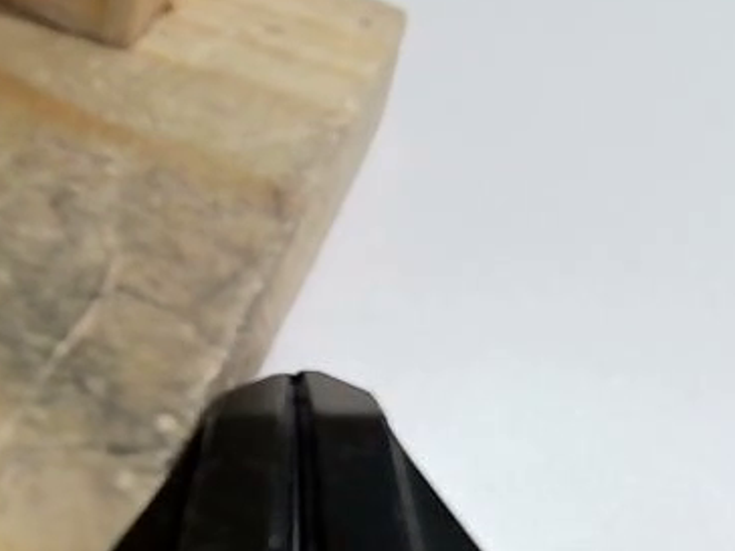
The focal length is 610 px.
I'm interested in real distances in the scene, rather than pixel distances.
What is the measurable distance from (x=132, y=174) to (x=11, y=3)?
0.153 ft

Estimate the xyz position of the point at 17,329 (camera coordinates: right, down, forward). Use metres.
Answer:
(-0.050, 0.007, 0.081)

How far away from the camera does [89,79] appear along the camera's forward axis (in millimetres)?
111

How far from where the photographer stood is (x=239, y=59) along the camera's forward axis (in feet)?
0.400

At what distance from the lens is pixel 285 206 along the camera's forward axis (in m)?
0.104

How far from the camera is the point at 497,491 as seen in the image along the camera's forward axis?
0.322 ft

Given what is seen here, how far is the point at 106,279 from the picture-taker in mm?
89

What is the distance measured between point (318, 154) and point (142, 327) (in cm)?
4.6

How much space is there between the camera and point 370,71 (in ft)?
0.422

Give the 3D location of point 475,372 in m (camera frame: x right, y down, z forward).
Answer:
(0.019, 0.017, 0.109)

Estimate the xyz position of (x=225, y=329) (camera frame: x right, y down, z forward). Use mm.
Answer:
(-21, 8, 89)

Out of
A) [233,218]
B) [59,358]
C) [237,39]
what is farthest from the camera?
[237,39]

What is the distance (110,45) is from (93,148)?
2.5cm

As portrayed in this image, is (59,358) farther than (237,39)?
No

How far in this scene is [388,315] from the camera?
11.2cm

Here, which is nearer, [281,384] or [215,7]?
[281,384]

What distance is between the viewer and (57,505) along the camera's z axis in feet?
0.226

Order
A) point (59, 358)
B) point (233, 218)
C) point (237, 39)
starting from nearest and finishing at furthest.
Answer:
point (59, 358) → point (233, 218) → point (237, 39)

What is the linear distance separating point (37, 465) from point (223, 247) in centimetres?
4.3

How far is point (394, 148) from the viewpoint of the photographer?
0.442 ft

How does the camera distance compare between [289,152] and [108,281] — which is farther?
[289,152]

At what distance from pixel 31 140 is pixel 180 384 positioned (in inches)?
2.04
